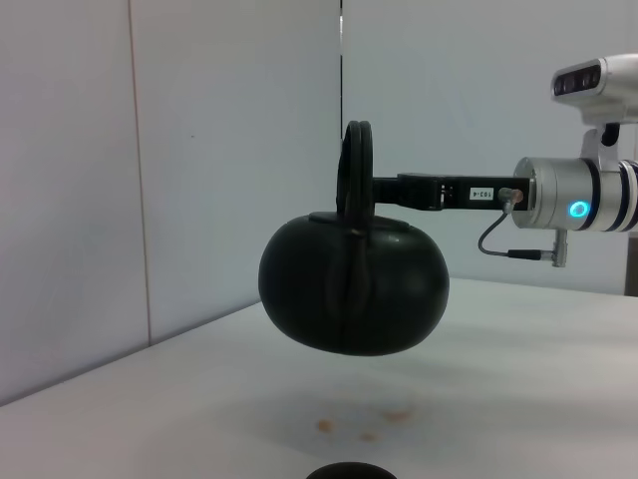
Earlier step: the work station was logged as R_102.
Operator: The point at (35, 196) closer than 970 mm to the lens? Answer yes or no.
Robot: Yes.
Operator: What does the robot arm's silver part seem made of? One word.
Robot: Metal
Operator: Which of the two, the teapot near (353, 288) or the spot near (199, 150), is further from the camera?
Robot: The spot near (199, 150).
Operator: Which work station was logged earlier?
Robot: Station R_102
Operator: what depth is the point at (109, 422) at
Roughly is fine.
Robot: Approximately 456 mm.
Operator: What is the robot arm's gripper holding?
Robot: It is holding a black kettle by its handle.
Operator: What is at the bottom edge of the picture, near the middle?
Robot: It is the rounded top of a black object, mostly out of view.
